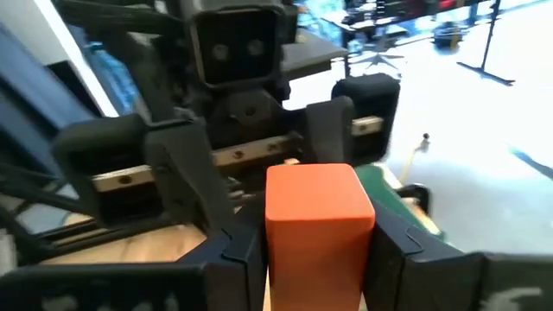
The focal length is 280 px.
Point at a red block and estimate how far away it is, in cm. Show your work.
Position in the image: (320, 211)
Opposite edges: (267, 237), (370, 237)
Apparent size = 370 - 267 = 103 px
Actual size: about 2.9 cm
Distance from the camera = focal length * actual size / apparent size = 280 * 2.9 / 103 = 7.9 cm
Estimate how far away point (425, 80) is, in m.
2.859
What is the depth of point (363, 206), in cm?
8.0
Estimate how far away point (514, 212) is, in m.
1.433
